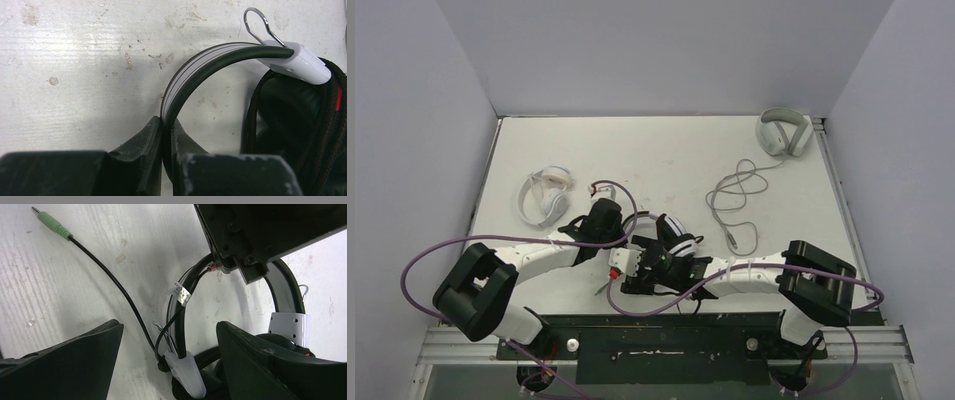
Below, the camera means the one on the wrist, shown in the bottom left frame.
Operator: For alignment with the white slider at (186, 373), what lateral step should the arm take? Report lengths in cm.
Robot: 1.5 to the right
Operator: For alignment with the green plug at (51, 222), what lateral step should the arm take? Report lengths in cm.
Robot: 9.9 to the left
Operator: Estimate depth: the green plug at (51, 222). Report lengths in cm.
Robot: 14.9
